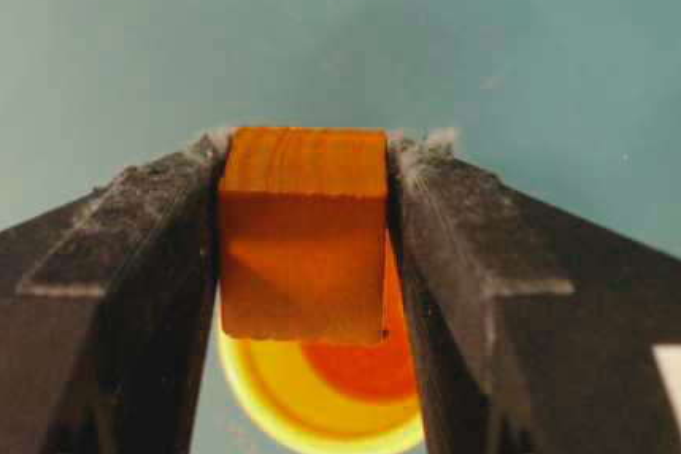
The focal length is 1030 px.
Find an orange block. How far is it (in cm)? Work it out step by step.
Location: (303, 229)
Edge pixels: (305, 129), (305, 342)
Size in the image = 342 - 129 = 213 px
True size: about 2.9 cm
Depth = focal length * true size / size in the image = 1030 * 2.9 / 213 = 14.0 cm
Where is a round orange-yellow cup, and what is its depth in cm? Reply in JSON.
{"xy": [326, 408], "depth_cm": 22.9}
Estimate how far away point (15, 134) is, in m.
0.305
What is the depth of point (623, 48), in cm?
28.1
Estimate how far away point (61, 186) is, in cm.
30.0
